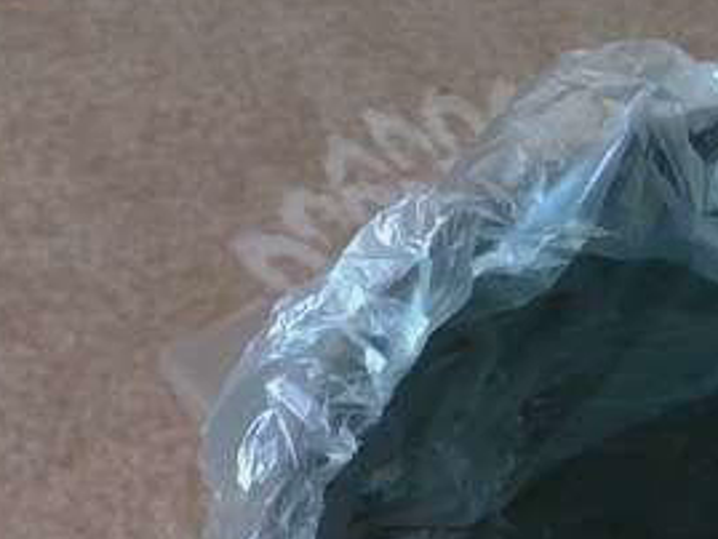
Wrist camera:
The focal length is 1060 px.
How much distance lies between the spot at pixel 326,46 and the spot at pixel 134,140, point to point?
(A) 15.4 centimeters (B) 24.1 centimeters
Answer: A
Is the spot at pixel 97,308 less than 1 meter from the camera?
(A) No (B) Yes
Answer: B
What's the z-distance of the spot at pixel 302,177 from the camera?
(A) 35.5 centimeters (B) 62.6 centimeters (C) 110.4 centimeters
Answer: B
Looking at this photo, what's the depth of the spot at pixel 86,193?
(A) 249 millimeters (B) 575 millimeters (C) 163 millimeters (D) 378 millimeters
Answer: B
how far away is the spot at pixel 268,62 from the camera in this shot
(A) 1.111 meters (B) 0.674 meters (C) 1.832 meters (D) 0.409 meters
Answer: B
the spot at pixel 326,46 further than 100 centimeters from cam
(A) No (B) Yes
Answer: A
